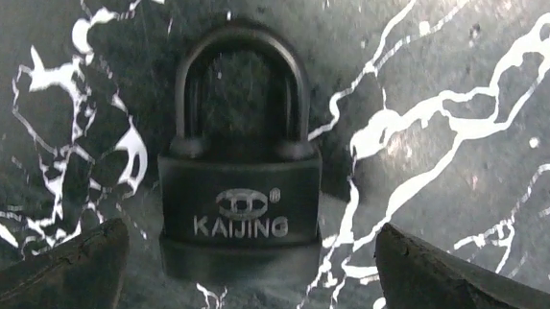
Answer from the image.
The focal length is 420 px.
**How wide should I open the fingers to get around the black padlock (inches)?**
2.0 inches

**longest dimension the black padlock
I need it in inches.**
3.3 inches

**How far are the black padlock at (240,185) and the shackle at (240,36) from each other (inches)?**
1.8 inches

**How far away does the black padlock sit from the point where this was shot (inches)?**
5.1 inches

